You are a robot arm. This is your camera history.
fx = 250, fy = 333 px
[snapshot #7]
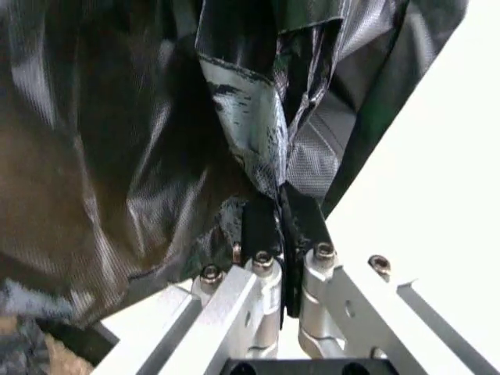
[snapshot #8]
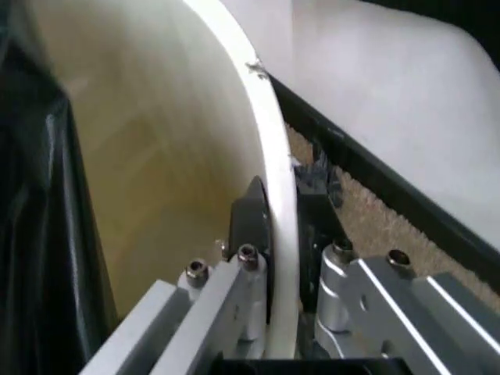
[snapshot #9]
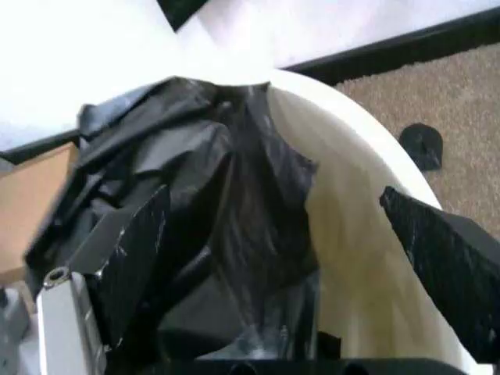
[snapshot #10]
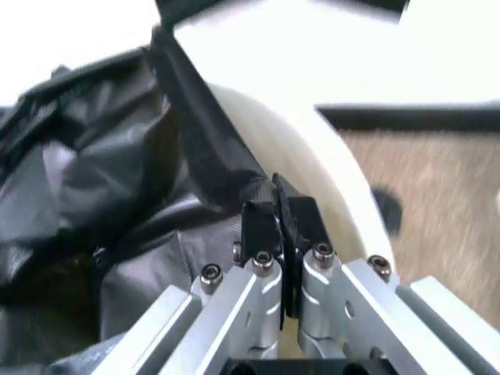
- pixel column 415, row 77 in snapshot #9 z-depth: 0.427m
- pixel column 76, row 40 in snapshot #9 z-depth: 0.425m
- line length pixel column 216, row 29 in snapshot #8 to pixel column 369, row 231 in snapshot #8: 0.314m
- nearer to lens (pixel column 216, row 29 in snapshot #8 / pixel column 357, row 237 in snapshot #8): pixel column 216, row 29 in snapshot #8
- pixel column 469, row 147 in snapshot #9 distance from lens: 0.372m
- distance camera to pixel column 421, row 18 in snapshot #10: 0.346m
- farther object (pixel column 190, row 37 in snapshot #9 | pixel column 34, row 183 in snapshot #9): pixel column 34, row 183 in snapshot #9
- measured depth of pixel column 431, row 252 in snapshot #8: 0.343m
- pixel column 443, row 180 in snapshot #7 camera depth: 0.247m
